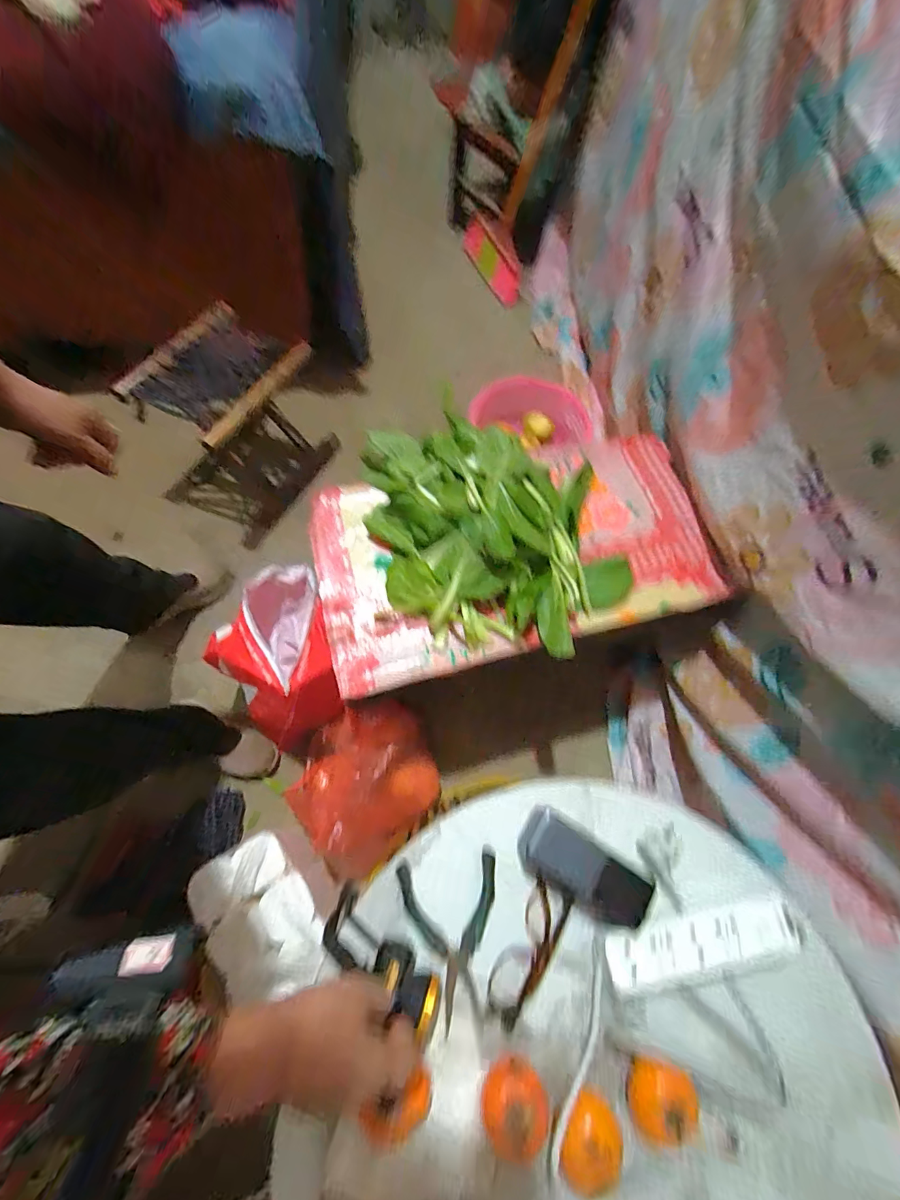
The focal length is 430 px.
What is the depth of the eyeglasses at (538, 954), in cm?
43.2
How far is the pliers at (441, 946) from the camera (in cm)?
44.0
